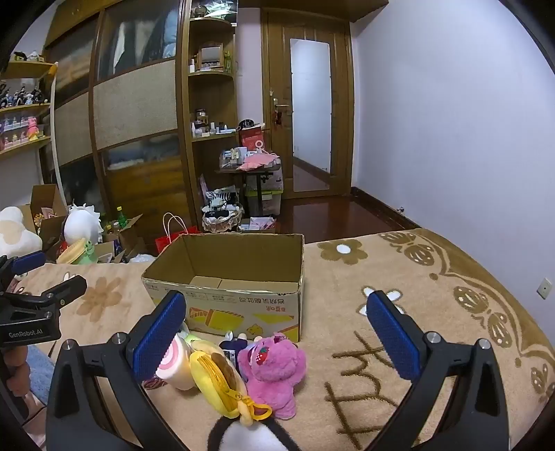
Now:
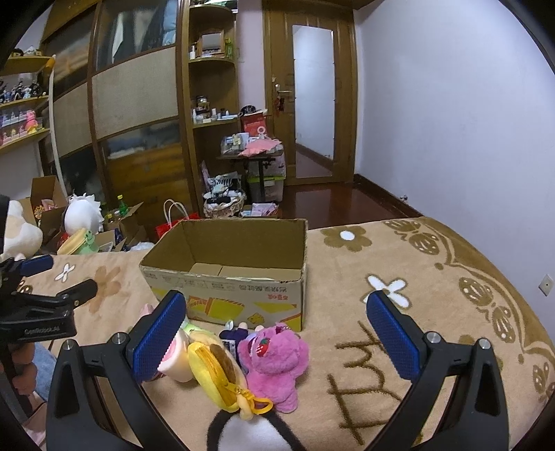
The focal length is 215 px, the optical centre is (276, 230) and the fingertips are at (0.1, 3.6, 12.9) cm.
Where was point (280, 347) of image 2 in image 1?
[279, 355]
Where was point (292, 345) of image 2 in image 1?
[290, 353]
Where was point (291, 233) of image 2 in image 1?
[289, 247]
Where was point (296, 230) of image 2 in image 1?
[293, 244]
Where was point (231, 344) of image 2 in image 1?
[231, 354]
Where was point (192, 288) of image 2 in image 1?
[193, 299]
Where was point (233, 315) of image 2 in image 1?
[233, 326]
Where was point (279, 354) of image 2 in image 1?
[278, 361]
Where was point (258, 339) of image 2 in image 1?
[257, 348]
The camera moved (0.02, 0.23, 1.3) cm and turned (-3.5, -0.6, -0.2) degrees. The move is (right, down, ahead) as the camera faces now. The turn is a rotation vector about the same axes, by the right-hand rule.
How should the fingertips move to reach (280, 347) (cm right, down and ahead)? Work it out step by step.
Match in image 1: (279, 355)
Lens distortion: too large to triangulate
Depth: about 18.1 cm
Right of the camera: about 0.3 cm
Down from the camera: about 11.1 cm
Offset = (right, down, depth) - fingertips = (0.3, 11.1, 18.1) - (0.1, 3.6, 12.9) = (0.2, 7.5, 5.2) cm
Between the fingers? no
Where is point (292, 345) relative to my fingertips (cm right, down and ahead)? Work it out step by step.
Match in image 1: (290, 353)
Lens distortion: too large to triangulate
Depth: about 18.7 cm
Right of the camera: about 1.5 cm
Down from the camera: about 11.2 cm
Offset = (right, down, depth) - fingertips = (1.5, 11.2, 18.7) - (0.1, 3.6, 12.9) = (1.4, 7.6, 5.8) cm
Between the fingers? no
